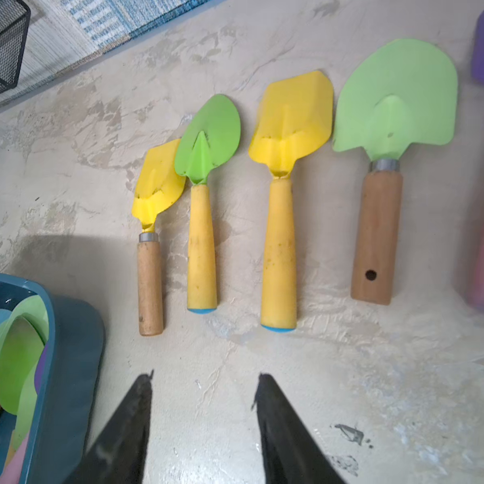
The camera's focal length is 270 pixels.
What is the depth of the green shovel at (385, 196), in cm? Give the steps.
Actual size ≈ 19.2 cm
Opposite edges: (372, 302), (405, 39)
Size in the image = √((405 − 372)² + (302 − 39)²) = 265 px
Distance from the camera = focal length × actual size ÷ size in the image = 270 × 19.2 ÷ 265 = 19.6 cm
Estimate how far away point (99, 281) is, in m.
0.312
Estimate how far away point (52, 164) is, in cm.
42.6
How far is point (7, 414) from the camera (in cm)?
33.2
